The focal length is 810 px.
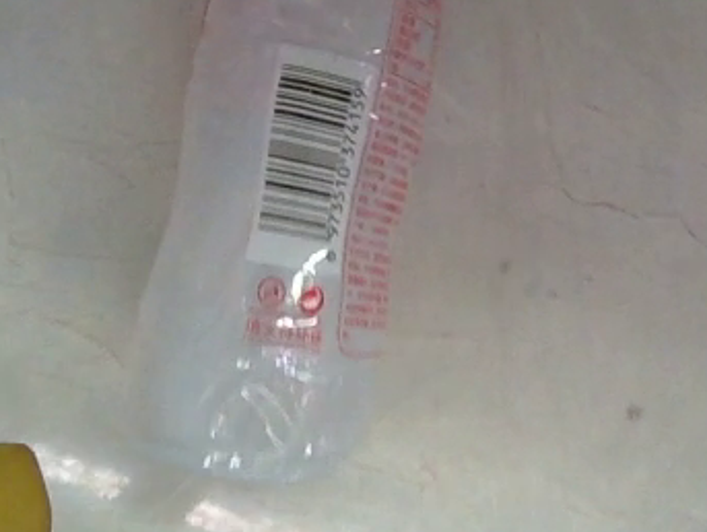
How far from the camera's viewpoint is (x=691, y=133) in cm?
23.1

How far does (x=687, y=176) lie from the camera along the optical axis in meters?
0.232

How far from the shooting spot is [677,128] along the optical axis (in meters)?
0.230

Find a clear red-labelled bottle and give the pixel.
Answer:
(316,139)

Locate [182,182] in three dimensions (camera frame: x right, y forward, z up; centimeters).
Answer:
(-3.6, 17.7, 1.8)

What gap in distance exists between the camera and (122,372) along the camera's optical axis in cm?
22.9

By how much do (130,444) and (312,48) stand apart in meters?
0.123

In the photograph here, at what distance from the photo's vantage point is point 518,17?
223mm

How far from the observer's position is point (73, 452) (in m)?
0.232

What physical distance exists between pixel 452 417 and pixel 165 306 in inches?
3.89

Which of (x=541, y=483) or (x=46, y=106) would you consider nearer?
(x=46, y=106)

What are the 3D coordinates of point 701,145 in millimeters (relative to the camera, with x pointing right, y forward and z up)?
(105, 231, 36)

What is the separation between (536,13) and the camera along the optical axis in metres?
0.223

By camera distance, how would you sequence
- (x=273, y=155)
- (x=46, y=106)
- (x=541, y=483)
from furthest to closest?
(x=541, y=483) → (x=46, y=106) → (x=273, y=155)

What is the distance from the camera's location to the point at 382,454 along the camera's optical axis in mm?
237

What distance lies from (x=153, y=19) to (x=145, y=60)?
1.1 centimetres

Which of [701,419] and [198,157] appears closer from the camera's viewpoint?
[198,157]

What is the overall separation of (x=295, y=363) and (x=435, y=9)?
0.282 ft
